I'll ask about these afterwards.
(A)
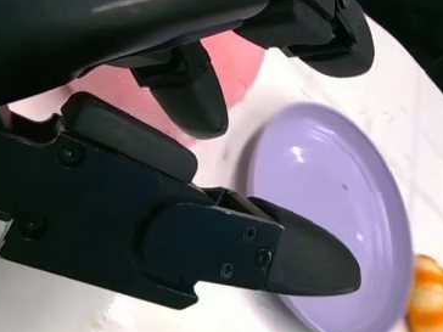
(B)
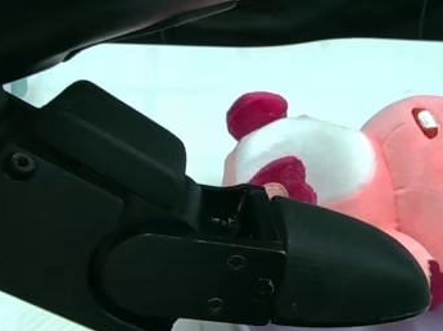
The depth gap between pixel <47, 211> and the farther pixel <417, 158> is 0.141 m.
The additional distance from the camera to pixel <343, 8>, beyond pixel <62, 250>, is 0.698 m.
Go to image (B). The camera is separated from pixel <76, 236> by 0.096 m.
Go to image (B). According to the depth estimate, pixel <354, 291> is 0.111 m from the camera.
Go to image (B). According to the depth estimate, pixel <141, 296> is 0.103 m from the camera.
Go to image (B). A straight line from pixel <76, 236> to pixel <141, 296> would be 0.018 m long.
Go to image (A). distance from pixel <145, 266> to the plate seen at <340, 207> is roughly 0.348 m
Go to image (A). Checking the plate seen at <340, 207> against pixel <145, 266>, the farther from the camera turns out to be the plate seen at <340, 207>.
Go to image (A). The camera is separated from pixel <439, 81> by 0.919 m.
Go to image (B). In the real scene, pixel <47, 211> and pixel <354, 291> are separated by 0.065 m, point to point.
